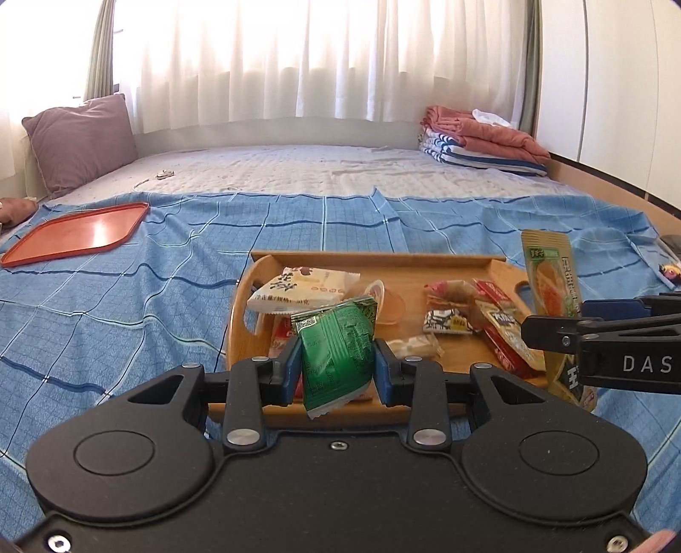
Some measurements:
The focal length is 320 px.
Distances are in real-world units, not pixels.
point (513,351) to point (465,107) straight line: 1.6 m
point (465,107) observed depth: 1.5 m
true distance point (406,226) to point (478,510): 0.5 m
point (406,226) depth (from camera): 0.5 m
